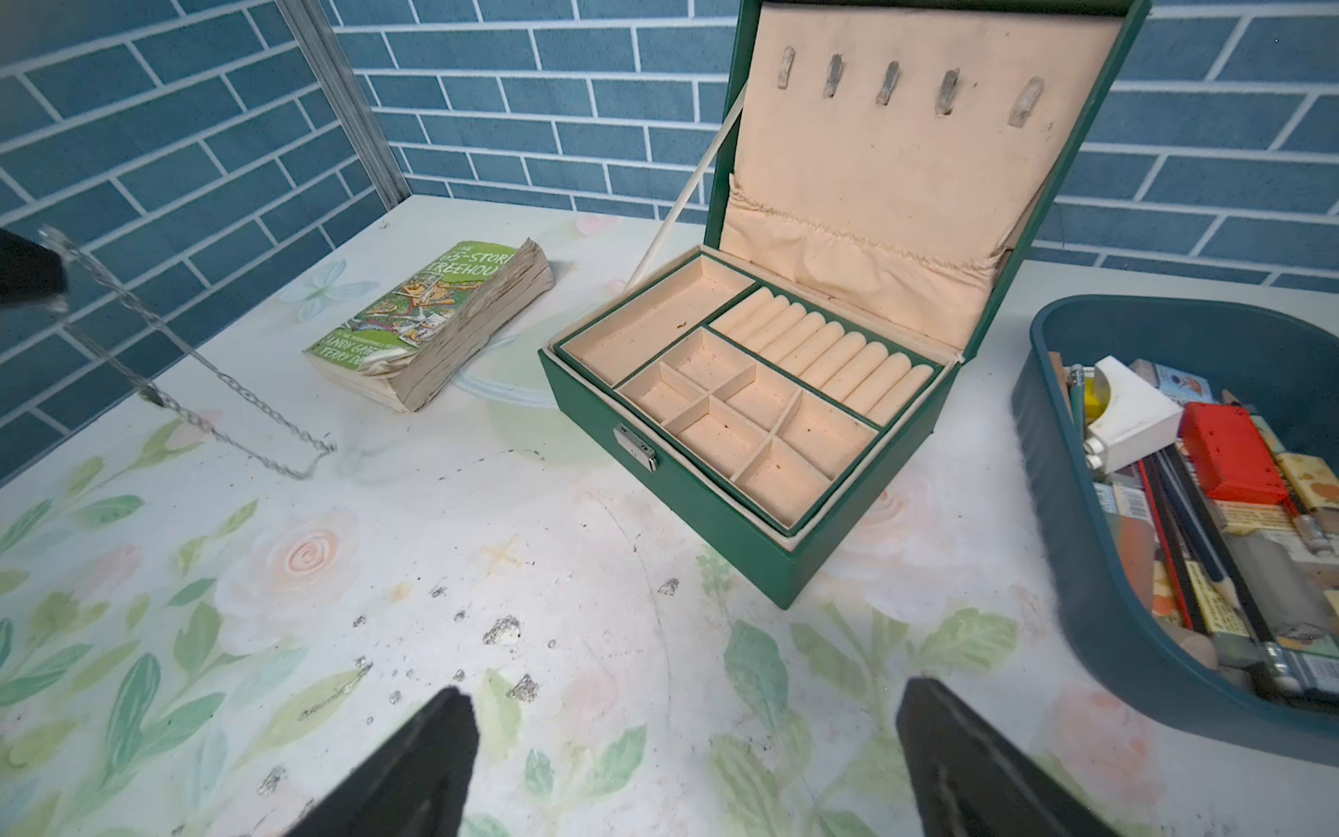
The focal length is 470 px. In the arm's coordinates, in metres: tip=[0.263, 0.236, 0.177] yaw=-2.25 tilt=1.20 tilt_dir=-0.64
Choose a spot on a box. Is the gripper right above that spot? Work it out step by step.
Box: at (899, 137)
Where the gripper would land: (717, 809)
Gap right in the image ≈ 0.143 m
Gap up in the image ≈ 0.316 m
Image right, in the arm's axes = (cos(yaw), sin(yaw)) = (cos(-2.25), sin(-2.25)) = (-0.628, -0.778)
Image up, in the arm's axes = (-sin(yaw), cos(yaw)) = (0.778, -0.628)
Move = gap right × image right + gap up × image up = 0.143 × (-0.628, -0.778) + 0.316 × (0.778, -0.628) = (0.156, -0.310) m
Target = tip + move = (0.263, 0.236) + (0.156, -0.310) = (0.419, -0.074) m
Distance to move = √(0.156² + (-0.310)²) = 0.347 m
Lined up (within 0.02 m)? 0.347 ≥ 0.02, so no
